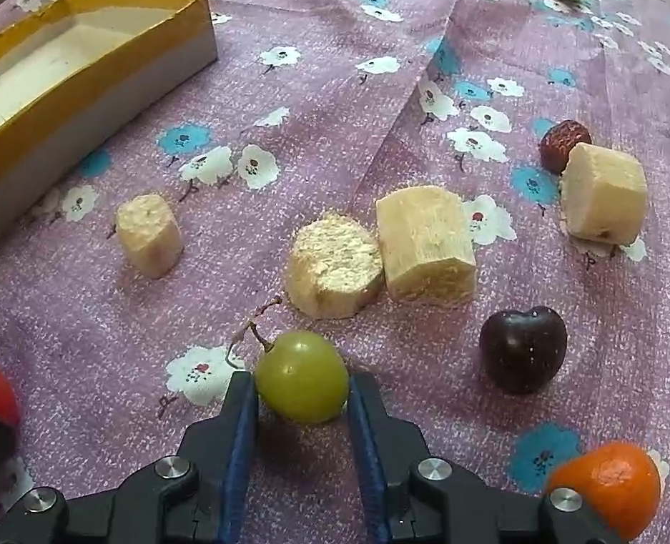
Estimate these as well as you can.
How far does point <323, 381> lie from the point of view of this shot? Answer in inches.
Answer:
4.4 inches.
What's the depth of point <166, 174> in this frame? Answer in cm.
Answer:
17.7 centimeters.
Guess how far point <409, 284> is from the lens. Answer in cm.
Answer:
13.4 centimeters.
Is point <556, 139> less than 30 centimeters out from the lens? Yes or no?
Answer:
Yes.
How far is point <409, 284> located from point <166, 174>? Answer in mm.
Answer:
115 millimeters.
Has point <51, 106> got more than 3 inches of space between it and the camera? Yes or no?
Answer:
Yes.
